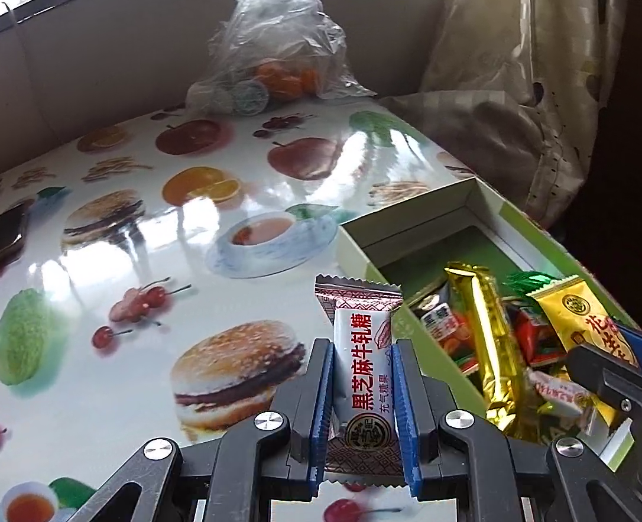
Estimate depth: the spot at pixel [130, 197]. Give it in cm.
32.5 centimetres or so.
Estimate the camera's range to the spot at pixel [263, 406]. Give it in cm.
20.2 centimetres.
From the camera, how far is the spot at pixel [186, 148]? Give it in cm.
The camera is 38.3 centimetres from the spot at pixel [186, 148].
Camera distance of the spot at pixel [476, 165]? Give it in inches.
23.1 inches from the camera.
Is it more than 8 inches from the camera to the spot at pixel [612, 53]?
Yes
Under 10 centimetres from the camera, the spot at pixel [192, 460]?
Yes
